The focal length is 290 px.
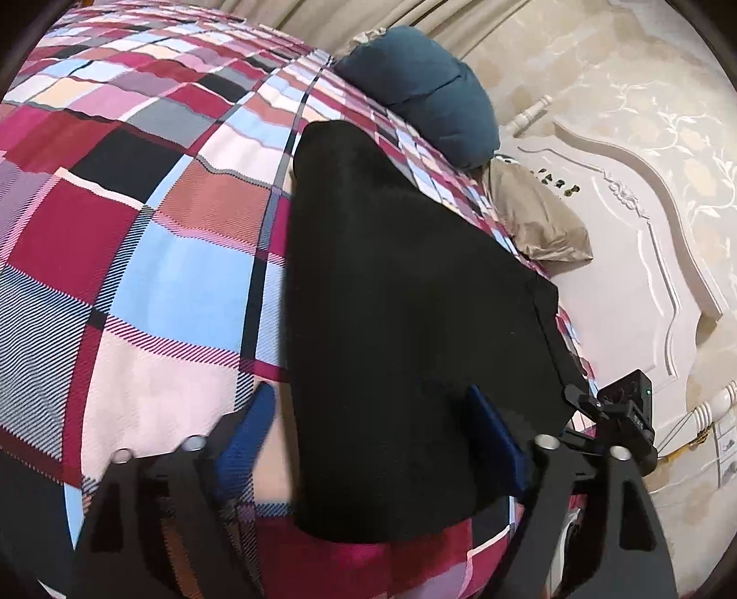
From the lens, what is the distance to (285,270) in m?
0.148

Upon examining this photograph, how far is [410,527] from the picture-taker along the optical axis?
85mm

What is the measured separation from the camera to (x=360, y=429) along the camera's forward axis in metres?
0.094

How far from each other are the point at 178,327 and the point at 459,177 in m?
0.785

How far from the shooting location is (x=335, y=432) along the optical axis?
0.305 ft

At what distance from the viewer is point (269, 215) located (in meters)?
0.162

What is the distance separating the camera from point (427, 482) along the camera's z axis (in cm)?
10.0

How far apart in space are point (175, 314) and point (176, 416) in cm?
4.1

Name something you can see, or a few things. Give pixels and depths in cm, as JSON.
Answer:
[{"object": "checked quilt", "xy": [136, 240], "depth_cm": 9.6}, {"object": "dark teal pillow", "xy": [428, 87], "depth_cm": 58.5}, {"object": "tan pillow", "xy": [534, 226], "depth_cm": 66.9}]

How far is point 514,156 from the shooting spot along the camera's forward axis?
1.113m

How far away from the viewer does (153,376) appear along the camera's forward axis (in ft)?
0.262

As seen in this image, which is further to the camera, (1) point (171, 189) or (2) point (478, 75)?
(2) point (478, 75)

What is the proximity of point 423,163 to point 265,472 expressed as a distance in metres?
0.586

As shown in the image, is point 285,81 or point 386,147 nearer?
point 285,81

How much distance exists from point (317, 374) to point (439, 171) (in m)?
0.617

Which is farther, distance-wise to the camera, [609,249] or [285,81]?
[609,249]

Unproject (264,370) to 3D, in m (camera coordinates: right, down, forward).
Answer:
(-0.044, 0.030, 0.112)

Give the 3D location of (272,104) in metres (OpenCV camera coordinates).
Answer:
(-0.110, -0.224, 0.257)
